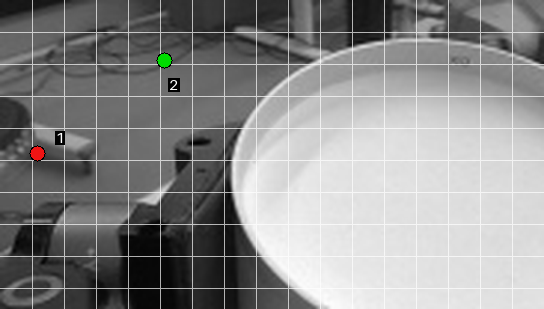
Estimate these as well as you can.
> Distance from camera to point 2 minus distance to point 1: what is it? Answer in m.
0.58 m
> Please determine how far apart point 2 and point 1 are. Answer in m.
0.73 m
